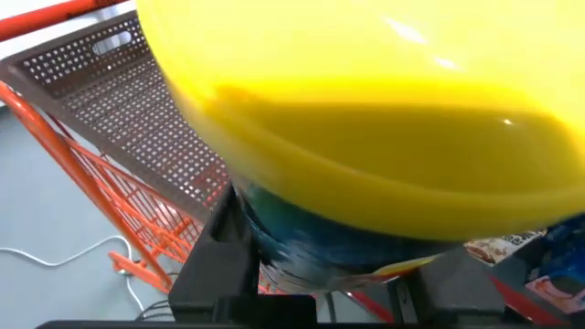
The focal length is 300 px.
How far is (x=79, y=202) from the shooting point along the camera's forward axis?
48.22 inches

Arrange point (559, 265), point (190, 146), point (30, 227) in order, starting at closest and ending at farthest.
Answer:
point (190, 146) → point (559, 265) → point (30, 227)

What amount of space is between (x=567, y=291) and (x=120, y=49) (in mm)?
1036

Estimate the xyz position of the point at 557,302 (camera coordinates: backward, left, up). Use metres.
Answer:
(-0.701, -0.610, -0.306)

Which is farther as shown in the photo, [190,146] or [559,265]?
[559,265]

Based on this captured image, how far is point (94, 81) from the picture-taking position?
0.49 meters

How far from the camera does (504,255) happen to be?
0.71m

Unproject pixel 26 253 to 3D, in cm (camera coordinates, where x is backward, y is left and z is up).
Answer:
(-110.5, 100.3, -30.9)

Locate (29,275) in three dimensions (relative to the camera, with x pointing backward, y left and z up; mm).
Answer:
(-1076, 964, -381)

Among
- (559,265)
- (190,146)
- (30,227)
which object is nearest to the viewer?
(190,146)

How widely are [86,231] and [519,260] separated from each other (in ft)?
4.78

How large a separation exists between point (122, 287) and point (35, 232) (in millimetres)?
422

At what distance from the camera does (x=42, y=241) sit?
1140 mm

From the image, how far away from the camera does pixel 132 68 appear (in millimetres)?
520

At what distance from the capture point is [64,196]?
1.23m

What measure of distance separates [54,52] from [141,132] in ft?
0.55

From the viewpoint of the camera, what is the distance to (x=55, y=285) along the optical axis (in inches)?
42.22

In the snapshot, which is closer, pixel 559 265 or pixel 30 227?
pixel 559 265

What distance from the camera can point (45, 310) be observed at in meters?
1.03

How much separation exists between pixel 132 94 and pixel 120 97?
1.8 centimetres

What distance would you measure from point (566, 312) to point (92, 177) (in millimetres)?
1041

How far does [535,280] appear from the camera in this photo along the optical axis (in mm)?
706
